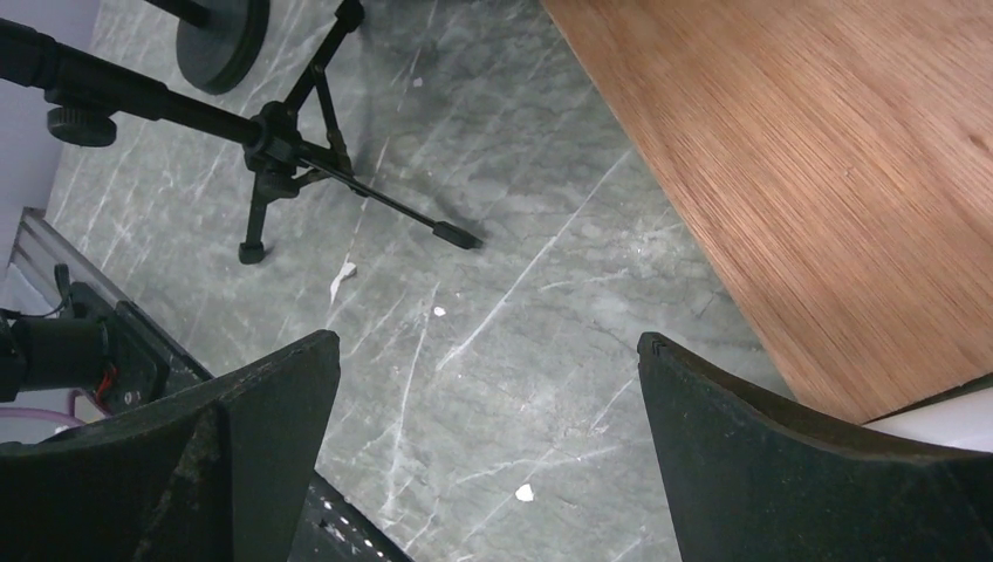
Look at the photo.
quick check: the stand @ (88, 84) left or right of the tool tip The answer is left.
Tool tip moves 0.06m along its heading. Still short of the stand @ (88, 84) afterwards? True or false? true
